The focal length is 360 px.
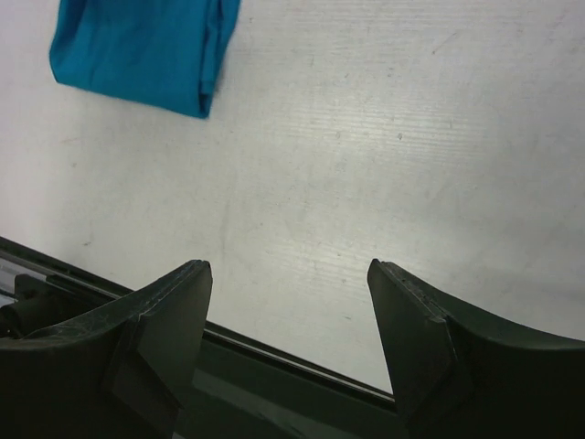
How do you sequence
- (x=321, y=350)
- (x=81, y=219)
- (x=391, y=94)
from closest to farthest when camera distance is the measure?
1. (x=391, y=94)
2. (x=321, y=350)
3. (x=81, y=219)

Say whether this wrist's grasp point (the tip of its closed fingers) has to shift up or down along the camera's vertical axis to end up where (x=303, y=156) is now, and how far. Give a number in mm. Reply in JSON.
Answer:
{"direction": "up", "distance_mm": 76}

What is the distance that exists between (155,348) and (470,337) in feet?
0.241

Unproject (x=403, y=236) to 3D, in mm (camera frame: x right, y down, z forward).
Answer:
(90, 14, 299)

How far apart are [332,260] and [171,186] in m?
0.200

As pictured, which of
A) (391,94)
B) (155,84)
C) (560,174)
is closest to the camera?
(560,174)

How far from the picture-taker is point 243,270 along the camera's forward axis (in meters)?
0.368

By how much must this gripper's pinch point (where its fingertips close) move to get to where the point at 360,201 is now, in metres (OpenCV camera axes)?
(0.059, -0.034, 0.162)

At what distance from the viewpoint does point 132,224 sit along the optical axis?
1.398 feet

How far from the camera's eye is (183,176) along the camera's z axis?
38.8cm

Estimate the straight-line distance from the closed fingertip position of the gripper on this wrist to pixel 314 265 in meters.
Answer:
0.189

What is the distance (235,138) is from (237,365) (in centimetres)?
24.0

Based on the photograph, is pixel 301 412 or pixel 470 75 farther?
pixel 301 412

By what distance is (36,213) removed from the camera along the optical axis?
0.499 metres

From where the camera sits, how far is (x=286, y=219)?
1.122 ft

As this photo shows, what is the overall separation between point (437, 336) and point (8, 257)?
64.4 cm

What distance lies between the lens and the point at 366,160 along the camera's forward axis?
0.305 metres

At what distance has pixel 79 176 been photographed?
17.89 inches

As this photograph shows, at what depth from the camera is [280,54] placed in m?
0.326

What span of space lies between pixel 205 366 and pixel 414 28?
393 millimetres

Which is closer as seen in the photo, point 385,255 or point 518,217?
point 518,217

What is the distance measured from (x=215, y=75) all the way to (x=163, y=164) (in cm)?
11.6

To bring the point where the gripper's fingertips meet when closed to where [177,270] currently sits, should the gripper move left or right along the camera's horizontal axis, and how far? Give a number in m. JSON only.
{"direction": "left", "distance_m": 0.038}

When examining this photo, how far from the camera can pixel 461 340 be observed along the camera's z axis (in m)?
0.072

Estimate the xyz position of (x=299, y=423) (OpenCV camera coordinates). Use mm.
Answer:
(4, 206, 358)

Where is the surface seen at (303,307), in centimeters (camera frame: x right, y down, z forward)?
(0.8, 8.5, 34.4)

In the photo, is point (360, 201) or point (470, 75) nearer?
point (470, 75)
